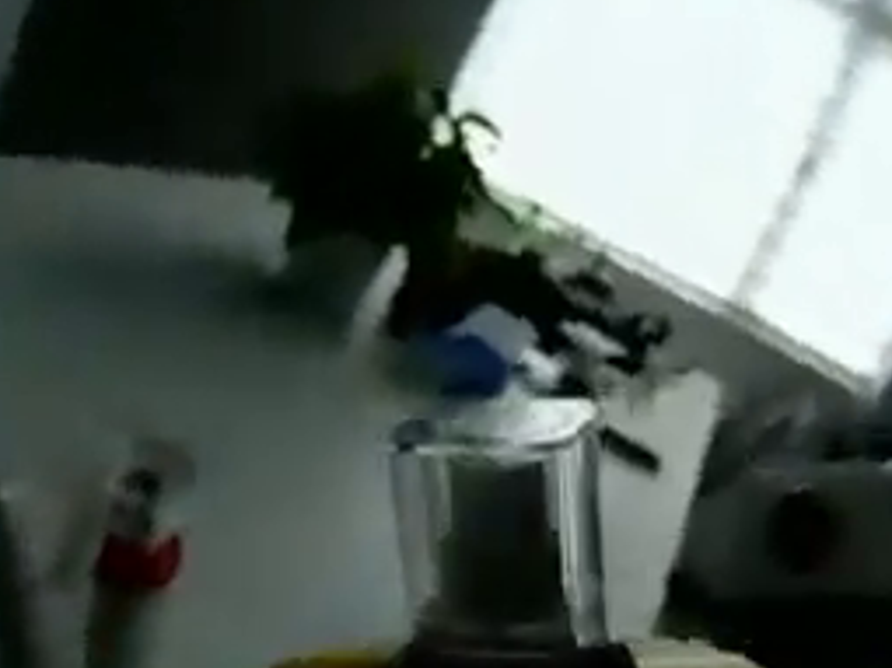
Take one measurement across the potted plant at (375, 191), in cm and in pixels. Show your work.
True span ~ 27.4 cm
Endpoints: (292, 210), (479, 168)
Apparent span = sqrt((479 - 292)**2 + (210 - 168)**2) = 192 px
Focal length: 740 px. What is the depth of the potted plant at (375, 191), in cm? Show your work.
Distance = focal length * true span / apparent span = 740 * 27.4 / 192 = 105.6 cm
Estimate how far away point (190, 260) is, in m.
0.989
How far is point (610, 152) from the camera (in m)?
2.292
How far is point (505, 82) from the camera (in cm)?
238.8
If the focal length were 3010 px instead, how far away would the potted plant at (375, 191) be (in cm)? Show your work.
Distance = focal length * true span / apparent span = 3010 * 27.4 / 192 = 429.6 cm
